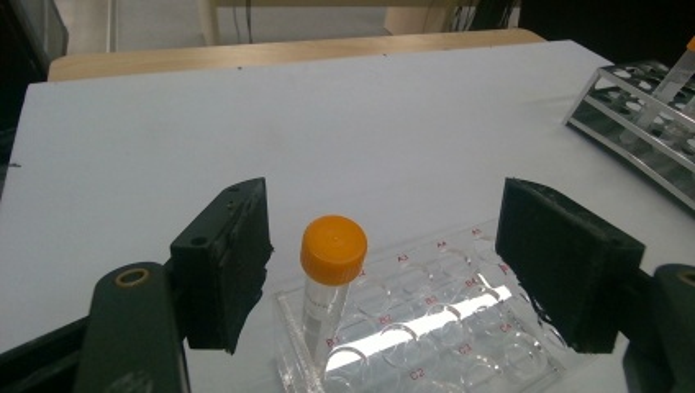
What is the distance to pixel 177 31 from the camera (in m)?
1.98

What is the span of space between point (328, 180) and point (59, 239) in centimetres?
19.4

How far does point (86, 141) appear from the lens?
301 mm

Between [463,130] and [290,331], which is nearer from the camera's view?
[290,331]

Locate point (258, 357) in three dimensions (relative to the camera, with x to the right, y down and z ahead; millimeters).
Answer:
(-51, 92, 201)

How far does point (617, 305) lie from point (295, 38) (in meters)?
2.19

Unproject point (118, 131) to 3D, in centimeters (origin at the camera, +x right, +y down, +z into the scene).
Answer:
(-20.4, -5.8, 31.5)

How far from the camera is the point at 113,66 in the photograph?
42.2 centimetres

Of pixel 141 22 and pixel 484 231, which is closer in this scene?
pixel 484 231

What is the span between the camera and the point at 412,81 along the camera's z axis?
0.45m

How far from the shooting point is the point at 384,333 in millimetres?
148

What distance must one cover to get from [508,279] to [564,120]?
13.15 inches

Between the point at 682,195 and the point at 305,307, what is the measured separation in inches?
15.49

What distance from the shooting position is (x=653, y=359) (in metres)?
0.06

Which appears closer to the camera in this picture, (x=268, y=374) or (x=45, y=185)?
(x=268, y=374)

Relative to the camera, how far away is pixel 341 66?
45.6cm

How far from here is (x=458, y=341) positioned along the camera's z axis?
0.15 m
